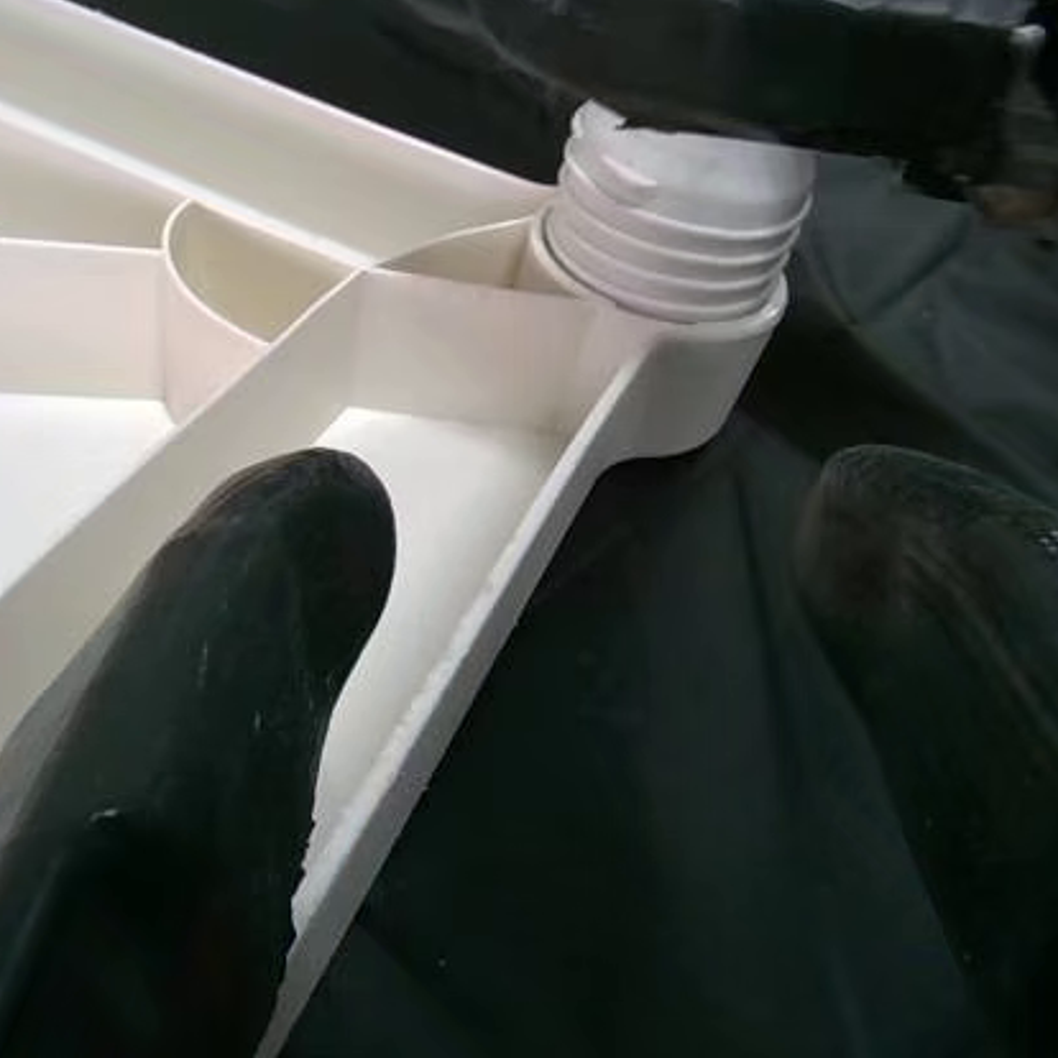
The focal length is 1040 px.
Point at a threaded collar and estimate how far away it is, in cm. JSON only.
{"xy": [681, 236], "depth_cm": 18.5}
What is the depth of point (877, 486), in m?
0.089
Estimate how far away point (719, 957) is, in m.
0.152
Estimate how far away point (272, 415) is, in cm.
17.8
